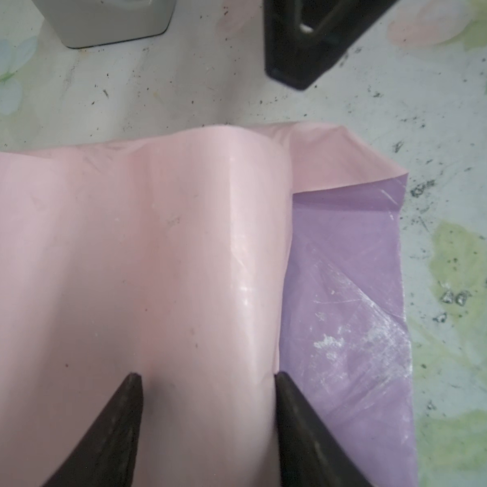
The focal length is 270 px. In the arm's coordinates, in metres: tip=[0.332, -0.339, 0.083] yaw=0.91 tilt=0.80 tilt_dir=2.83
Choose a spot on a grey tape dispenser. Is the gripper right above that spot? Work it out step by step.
Grey tape dispenser: at (103, 20)
Going straight down, the gripper lands at: (206, 393)
Gap right in the image ≈ -0.107 m
Gap up in the image ≈ 0.253 m
Image right, in the arm's axes = (cos(yaw), sin(yaw)) = (cos(0.91), sin(0.91)) = (0.614, 0.790)
Image up, in the arm's axes = (-sin(yaw), cos(yaw)) = (-0.790, 0.614)
Move = gap right × image right + gap up × image up = -0.107 × (0.614, 0.790) + 0.253 × (-0.790, 0.614) = (-0.266, 0.071) m
Target = tip + move = (0.332, -0.339) + (-0.266, 0.071) = (0.066, -0.268) m
Length of the move = √((-0.266)² + 0.071²) = 0.275 m
Lined up (within 0.02 m)? 0.275 ≥ 0.02, so no
